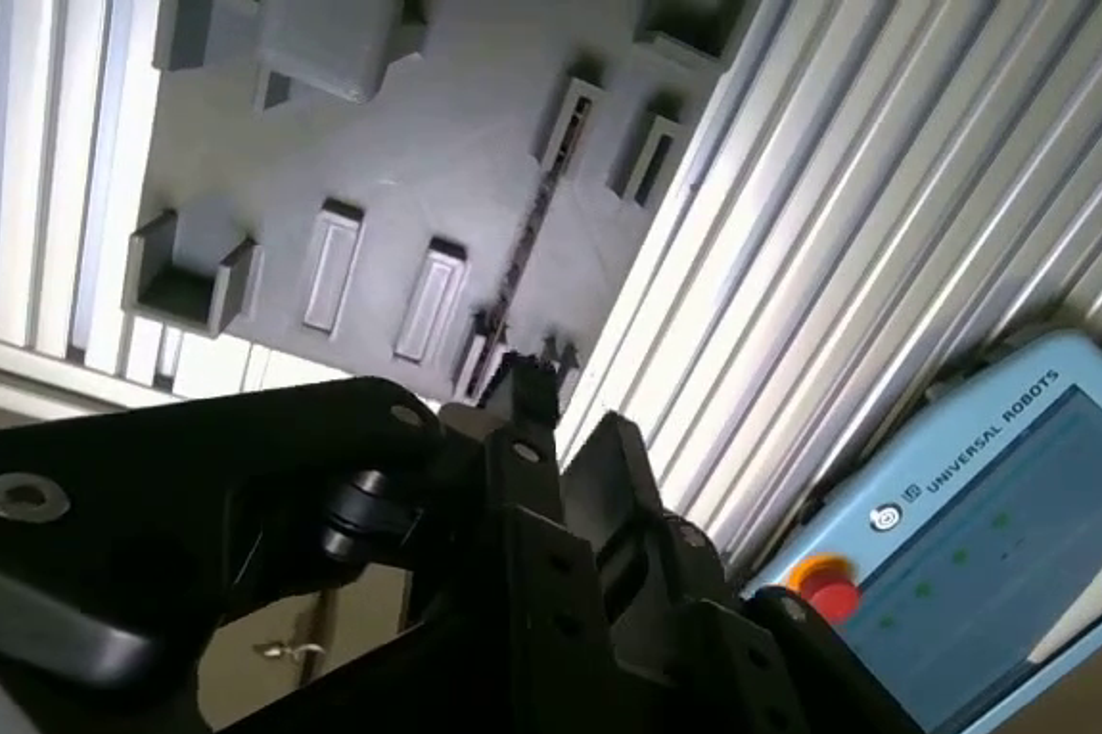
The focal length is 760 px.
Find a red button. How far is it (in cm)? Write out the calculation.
Location: (828, 589)
Edge pixels: (812, 571), (854, 613)
Size in pixels = √((854 − 812)² + (613 − 571)²) = 59 px
True size ≈ 3.1 cm
Depth = focal length × true size / size in pixels = 760 × 3.1 / 59 = 39.9 cm
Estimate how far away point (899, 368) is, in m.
0.391
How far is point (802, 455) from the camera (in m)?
0.414
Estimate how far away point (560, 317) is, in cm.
35.5
